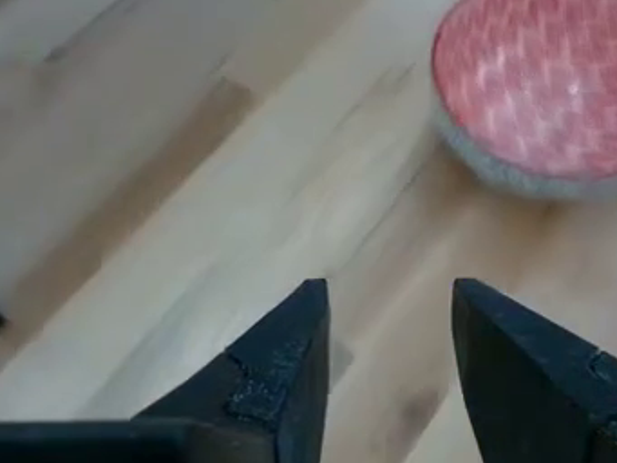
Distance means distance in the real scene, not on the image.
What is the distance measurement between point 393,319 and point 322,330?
0.209 m

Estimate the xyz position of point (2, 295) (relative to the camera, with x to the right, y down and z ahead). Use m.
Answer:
(-0.158, 0.033, 0.311)

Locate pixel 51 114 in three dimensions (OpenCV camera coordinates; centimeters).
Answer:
(-15.4, -7.0, 35.5)

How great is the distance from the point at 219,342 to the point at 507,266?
0.149 m

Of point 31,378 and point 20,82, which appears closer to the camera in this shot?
point 31,378

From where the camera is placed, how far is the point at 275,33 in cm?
36.7

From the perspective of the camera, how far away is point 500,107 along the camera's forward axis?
0.328m

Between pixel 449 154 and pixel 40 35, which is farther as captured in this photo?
pixel 40 35

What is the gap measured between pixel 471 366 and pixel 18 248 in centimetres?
29.1

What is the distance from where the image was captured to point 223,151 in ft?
1.101

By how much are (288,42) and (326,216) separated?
0.123 meters

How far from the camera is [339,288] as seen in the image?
29.9cm

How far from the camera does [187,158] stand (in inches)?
13.22

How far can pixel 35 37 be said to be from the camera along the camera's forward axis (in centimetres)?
38.0

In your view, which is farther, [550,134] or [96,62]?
[96,62]

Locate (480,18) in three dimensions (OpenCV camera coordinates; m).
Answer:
(0.093, -0.115, 0.308)

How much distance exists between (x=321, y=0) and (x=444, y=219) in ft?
0.563

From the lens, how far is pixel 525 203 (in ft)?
1.011

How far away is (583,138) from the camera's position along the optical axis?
1.030 ft

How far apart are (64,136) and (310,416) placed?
314 mm

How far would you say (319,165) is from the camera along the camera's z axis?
1.073ft
